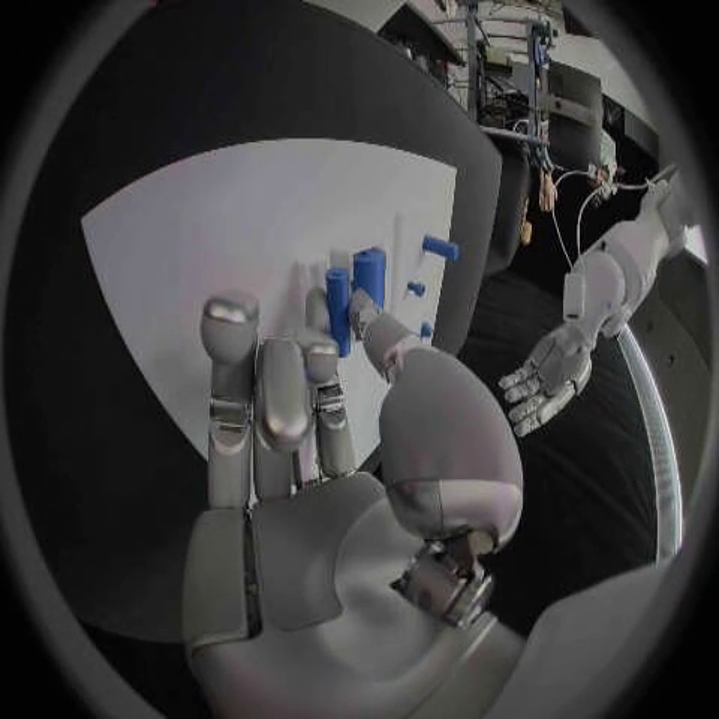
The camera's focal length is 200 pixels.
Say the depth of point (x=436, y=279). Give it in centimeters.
approx. 30.3 centimeters
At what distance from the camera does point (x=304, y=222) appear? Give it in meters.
approx. 0.121 meters
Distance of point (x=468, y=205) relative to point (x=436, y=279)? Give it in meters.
approx. 0.161 meters
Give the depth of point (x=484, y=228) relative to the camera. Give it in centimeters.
approx. 45.0 centimeters
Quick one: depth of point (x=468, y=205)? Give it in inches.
approx. 12.3 inches
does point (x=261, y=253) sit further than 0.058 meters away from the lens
yes
